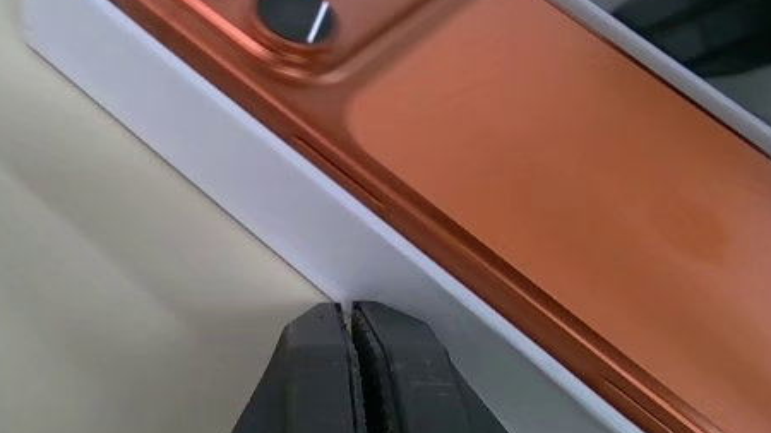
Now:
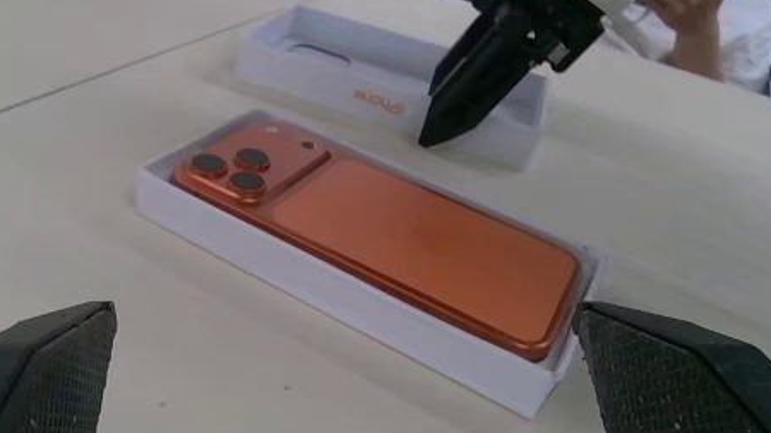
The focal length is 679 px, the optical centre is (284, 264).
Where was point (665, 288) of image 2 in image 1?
out of view
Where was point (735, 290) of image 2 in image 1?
out of view
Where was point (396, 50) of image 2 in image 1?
out of view
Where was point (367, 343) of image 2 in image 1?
out of view
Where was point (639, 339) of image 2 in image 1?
on the gripper
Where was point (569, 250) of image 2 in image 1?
out of view
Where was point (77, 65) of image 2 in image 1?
out of view
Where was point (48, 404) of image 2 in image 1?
on the gripper
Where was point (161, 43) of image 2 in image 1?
out of view
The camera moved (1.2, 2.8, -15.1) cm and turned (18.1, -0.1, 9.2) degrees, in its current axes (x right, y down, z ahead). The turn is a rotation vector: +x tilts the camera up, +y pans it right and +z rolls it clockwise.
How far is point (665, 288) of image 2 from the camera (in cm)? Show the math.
Match in image 1: out of view, so can't triangulate
Estimated depth ≈ 29.8 cm
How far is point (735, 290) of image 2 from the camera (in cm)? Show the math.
Match in image 1: out of view, so can't triangulate
Estimated depth ≈ 30.7 cm
